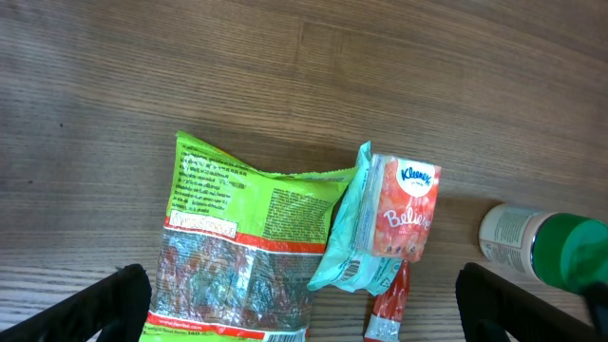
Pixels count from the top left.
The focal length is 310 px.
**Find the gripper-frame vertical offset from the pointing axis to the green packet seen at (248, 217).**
The gripper should go 0.060 meters down.

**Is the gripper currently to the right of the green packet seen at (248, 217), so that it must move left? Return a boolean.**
True

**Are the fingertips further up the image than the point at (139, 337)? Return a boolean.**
True.

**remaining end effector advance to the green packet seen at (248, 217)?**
I'd say 0.121 meters.

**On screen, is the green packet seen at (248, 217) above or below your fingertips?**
The green packet seen at (248, 217) appears above the fingertips in the picture.

